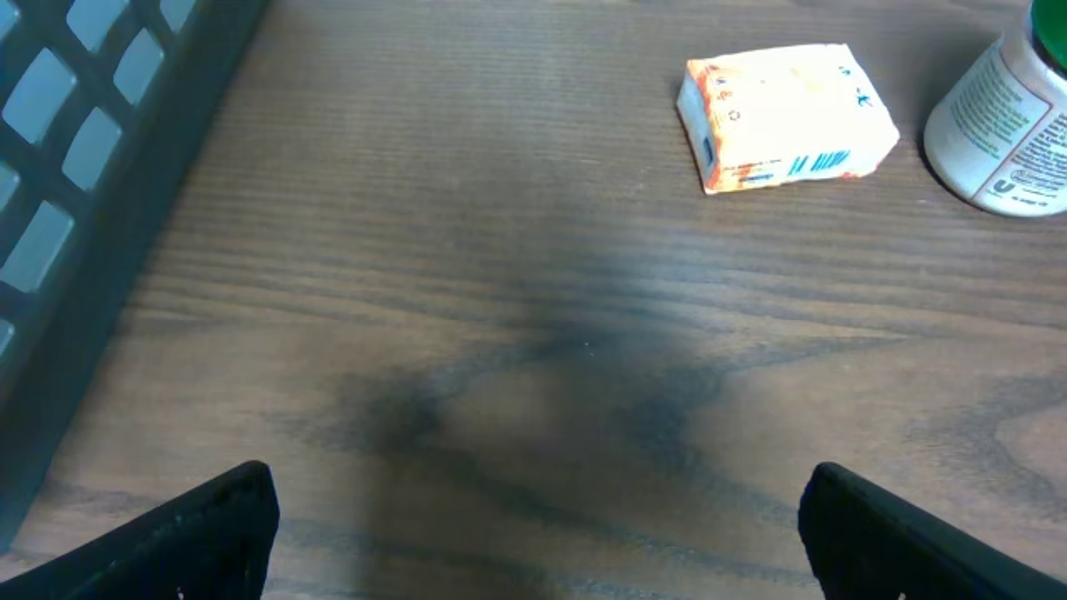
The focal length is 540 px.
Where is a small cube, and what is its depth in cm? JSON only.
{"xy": [787, 119], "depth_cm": 20.8}
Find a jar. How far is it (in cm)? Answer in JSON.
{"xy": [994, 139], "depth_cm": 20.5}
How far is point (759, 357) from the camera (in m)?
0.198
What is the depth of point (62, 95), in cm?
16.3
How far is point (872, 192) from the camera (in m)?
0.227
